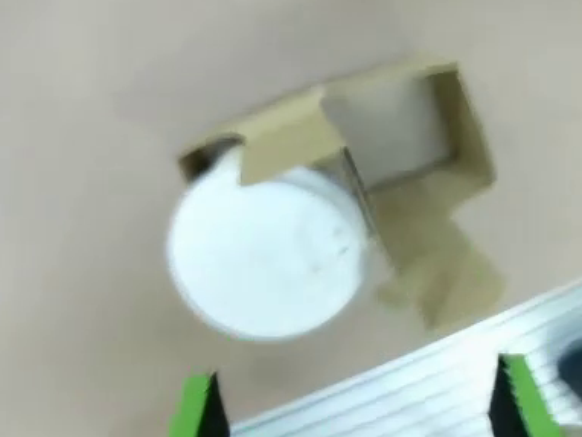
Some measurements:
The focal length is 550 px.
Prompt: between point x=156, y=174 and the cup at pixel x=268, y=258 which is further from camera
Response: point x=156, y=174

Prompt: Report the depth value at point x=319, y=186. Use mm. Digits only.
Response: 235

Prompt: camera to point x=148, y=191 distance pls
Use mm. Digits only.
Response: 421

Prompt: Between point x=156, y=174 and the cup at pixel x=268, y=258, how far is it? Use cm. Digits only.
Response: 20.7

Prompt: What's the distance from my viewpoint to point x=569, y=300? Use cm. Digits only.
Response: 61.2

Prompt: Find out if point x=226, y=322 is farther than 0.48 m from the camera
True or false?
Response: False

